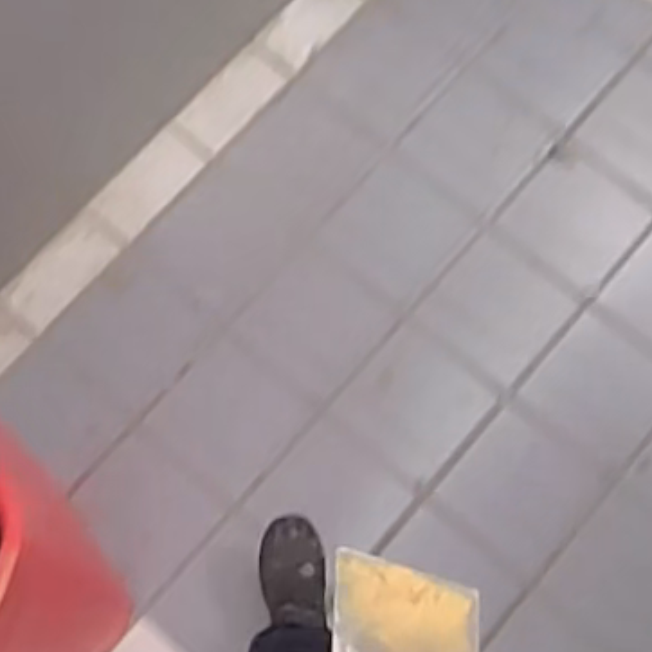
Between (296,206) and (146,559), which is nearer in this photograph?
(146,559)

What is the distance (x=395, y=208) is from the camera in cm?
170.3

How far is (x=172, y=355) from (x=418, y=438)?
0.41 metres

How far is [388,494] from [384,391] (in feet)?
0.52

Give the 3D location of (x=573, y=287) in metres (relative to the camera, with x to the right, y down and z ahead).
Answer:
(0.405, -0.061, 1.676)

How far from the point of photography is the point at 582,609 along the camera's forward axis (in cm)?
151.1

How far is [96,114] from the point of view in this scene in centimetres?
163.9

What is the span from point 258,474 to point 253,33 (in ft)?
2.47

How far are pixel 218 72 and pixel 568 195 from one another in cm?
62.6

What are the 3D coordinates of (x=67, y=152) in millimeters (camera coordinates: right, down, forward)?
(-410, -273, 1635)

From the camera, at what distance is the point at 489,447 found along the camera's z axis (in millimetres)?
1609

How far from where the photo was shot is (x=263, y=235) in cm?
168.8

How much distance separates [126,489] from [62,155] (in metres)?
0.54

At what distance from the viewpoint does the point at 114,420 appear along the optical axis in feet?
5.22

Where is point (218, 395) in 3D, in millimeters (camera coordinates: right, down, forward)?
(-170, 110, 1596)

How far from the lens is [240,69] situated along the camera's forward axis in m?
1.77

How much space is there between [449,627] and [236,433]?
3.563 ft

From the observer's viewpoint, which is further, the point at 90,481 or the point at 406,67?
the point at 406,67

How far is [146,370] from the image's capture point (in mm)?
1614

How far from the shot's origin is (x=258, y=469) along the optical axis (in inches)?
61.19
